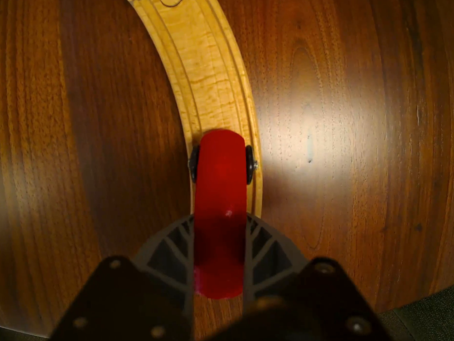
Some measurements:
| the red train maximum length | 8.2 cm |
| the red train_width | 2.4 cm |
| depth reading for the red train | 10.6 cm |
